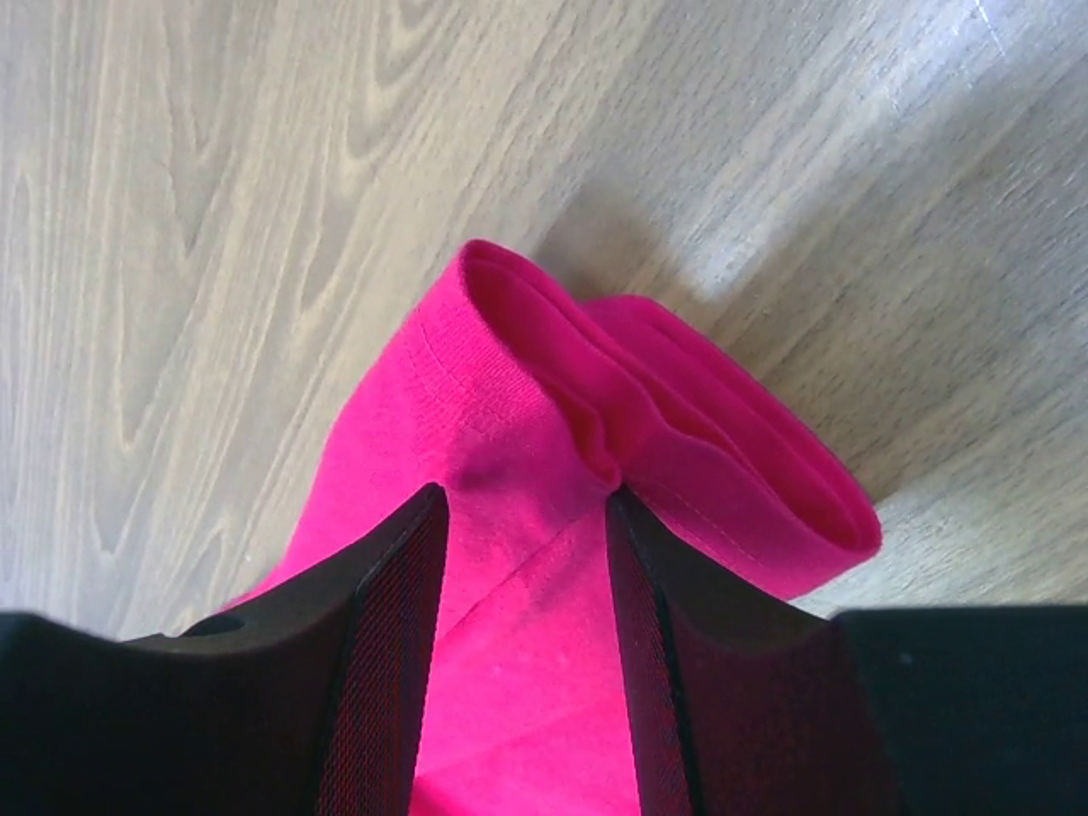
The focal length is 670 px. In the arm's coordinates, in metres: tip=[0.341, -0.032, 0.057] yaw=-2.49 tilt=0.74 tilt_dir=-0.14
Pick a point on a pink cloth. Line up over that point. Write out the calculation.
Pink cloth: pixel (522, 398)
Where the gripper would land: (530, 495)
Offset right in the picture ≈ 0.001 m
Offset up in the picture ≈ 0.024 m
Picture right, in the arm's axes = (cos(yaw), sin(yaw)) = (cos(-2.49), sin(-2.49)) = (-0.795, -0.606)
Picture up, in the arm's axes = (-sin(yaw), cos(yaw)) = (0.606, -0.795)
Move = offset right * picture right + offset up * picture up = 0.001 * (-0.795, -0.606) + 0.024 * (0.606, -0.795) = (0.014, -0.020) m
Goal = tip + move = (0.341, -0.032) + (0.014, -0.020) = (0.355, -0.052) m
Length of the move = sqrt(0.014^2 + (-0.020)^2) = 0.024 m
Lined up before the move (within 0.02 m)? 0.024 >= 0.02, so no
